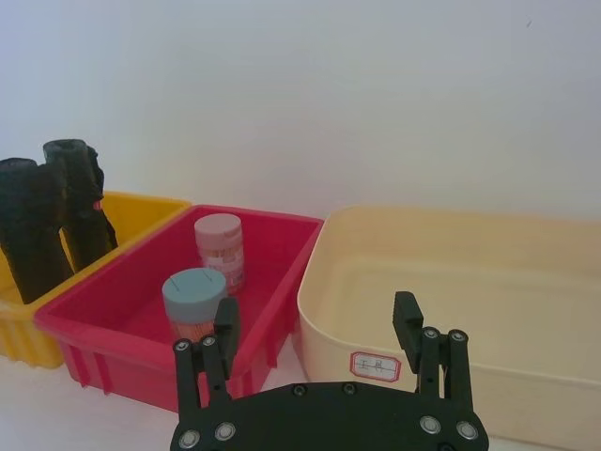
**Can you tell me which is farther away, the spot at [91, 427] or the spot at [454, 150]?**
Farther: the spot at [454, 150]

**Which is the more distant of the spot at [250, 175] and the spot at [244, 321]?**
It's the spot at [250, 175].

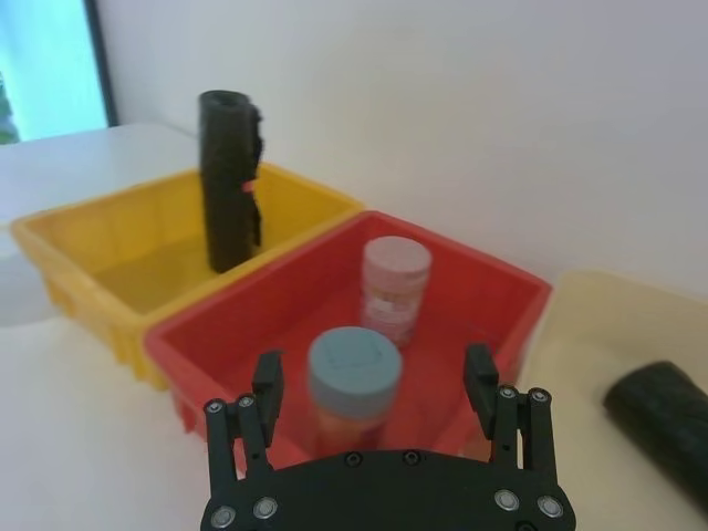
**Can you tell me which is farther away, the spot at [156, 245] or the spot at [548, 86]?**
Farther: the spot at [156, 245]

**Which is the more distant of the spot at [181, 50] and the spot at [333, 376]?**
It's the spot at [181, 50].

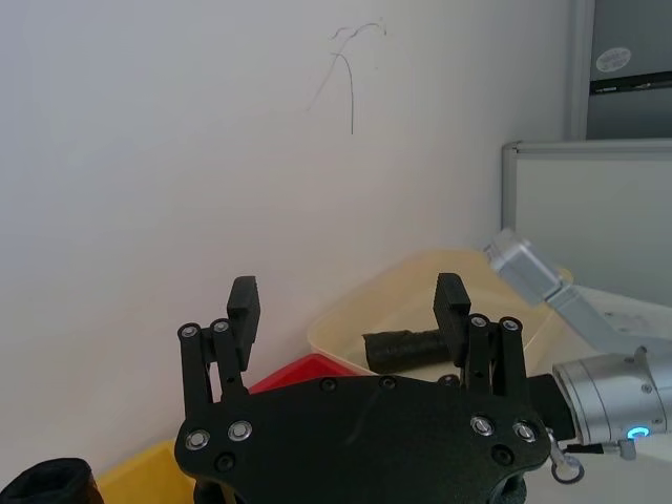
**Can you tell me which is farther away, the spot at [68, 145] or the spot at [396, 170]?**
Farther: the spot at [396, 170]

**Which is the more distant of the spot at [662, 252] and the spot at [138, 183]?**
It's the spot at [662, 252].

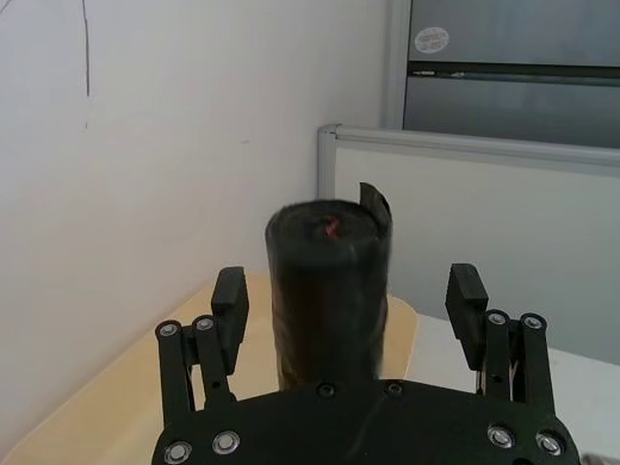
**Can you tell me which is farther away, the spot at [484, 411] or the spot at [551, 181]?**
Farther: the spot at [551, 181]

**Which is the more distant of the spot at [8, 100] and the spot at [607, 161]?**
It's the spot at [607, 161].

